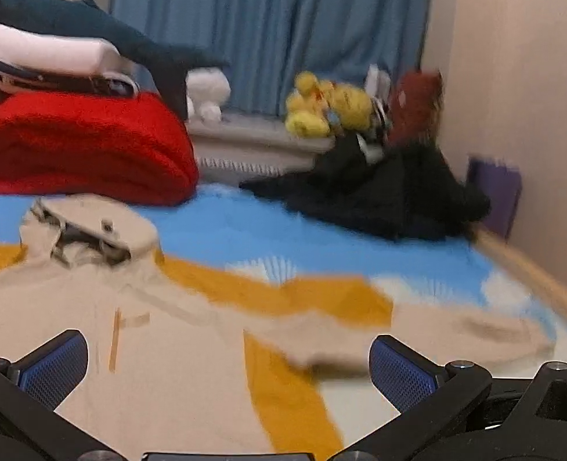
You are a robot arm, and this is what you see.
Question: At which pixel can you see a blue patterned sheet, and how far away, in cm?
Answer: x=326, y=240, 107.2cm

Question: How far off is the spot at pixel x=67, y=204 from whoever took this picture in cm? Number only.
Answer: 82.6

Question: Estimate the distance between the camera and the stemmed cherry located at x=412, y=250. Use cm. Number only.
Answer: Not in this picture

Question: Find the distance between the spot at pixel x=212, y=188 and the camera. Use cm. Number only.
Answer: 125.9

